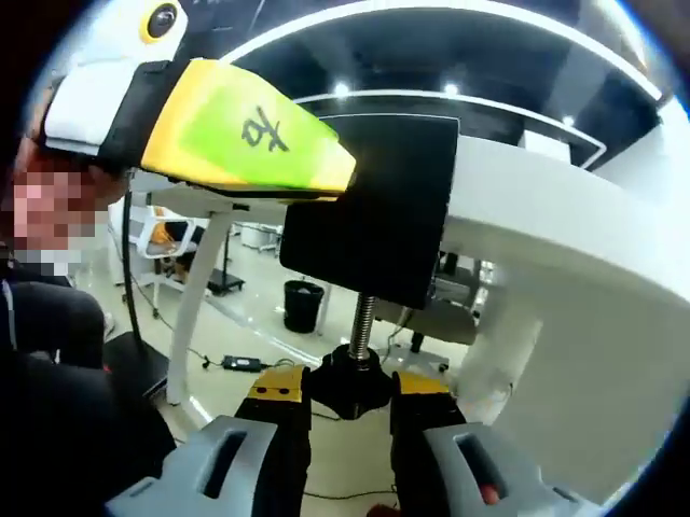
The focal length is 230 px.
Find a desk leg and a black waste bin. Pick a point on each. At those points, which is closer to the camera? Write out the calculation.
Desk leg: pixel (219, 225), depth ≈ 51.8 cm
Black waste bin: pixel (303, 295), depth ≈ 134.6 cm
Depths: 51.8 < 134.6
Closer: desk leg
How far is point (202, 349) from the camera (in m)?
0.879
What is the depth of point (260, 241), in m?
3.621
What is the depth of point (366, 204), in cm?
6.0
